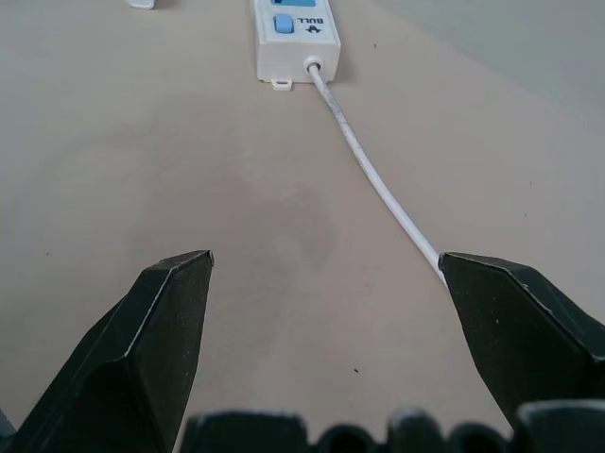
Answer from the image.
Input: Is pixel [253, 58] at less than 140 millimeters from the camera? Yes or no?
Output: No.
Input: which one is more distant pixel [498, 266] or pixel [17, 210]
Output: pixel [17, 210]
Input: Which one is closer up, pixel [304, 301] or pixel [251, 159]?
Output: pixel [304, 301]
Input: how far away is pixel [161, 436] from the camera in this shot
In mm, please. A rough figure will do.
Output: 65
